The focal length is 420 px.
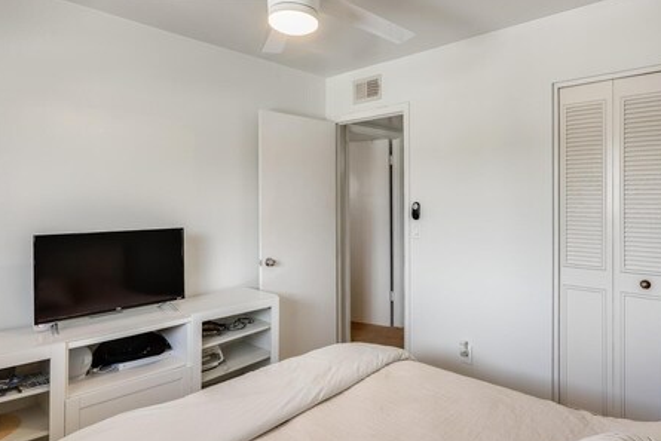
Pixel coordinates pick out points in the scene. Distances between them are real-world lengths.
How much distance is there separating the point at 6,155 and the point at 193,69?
114 centimetres

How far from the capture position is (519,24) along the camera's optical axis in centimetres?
239

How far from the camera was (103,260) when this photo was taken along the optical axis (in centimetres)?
232

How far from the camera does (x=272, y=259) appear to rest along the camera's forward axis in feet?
10.2

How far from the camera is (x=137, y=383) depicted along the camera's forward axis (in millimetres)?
2197

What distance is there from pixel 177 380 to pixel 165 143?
1.39 metres

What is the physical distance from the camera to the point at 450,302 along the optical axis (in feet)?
9.27

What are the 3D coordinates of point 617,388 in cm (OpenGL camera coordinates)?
(152, -89, -212)

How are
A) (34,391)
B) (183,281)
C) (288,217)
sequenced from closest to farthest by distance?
(34,391)
(183,281)
(288,217)

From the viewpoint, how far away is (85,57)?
7.89ft

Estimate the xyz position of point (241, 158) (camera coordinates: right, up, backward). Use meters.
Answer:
(-0.63, 0.45, -3.09)

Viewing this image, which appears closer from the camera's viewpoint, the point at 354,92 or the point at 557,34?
the point at 557,34

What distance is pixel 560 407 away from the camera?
1.48 metres

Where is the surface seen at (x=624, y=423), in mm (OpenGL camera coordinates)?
(995, -686, -1350)

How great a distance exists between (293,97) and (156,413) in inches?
99.2

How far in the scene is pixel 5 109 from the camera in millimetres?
2183

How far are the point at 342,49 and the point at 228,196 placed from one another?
51.2 inches

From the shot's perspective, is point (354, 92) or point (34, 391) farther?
point (354, 92)

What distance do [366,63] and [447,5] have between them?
107cm

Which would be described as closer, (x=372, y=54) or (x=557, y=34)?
(x=557, y=34)

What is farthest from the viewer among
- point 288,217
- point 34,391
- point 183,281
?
point 288,217

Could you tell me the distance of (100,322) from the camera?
228cm

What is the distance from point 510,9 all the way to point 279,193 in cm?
191
